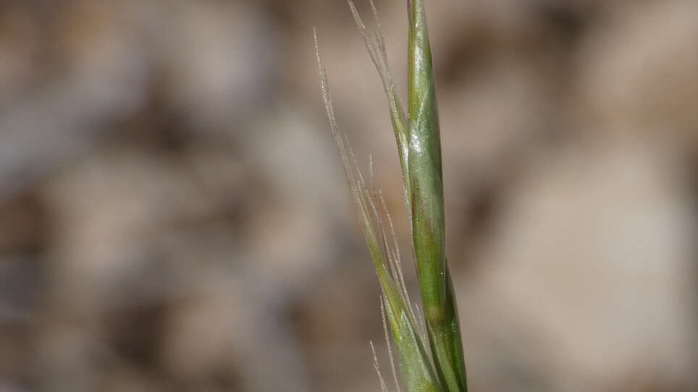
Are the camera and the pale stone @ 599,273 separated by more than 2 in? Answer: Yes.
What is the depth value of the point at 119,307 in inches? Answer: 4.6 in.
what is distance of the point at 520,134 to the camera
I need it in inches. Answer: 5.0 in.
